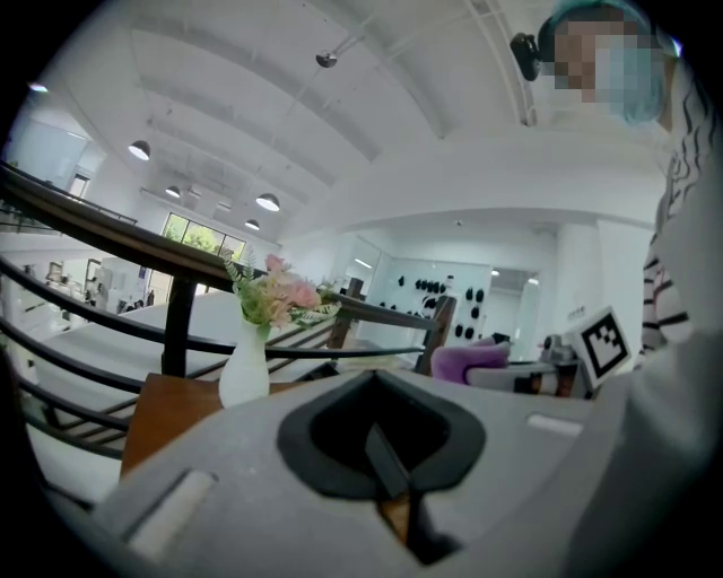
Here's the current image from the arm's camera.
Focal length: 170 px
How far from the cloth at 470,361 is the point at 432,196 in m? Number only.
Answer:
2.17
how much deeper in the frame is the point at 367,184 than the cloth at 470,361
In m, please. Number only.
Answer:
2.63
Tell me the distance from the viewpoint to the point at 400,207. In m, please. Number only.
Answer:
2.16
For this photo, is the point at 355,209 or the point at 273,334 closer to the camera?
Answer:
point at 273,334
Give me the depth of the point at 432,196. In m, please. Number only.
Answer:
1.87
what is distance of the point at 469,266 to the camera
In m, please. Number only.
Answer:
3.48
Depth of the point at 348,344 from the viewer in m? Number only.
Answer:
3.49
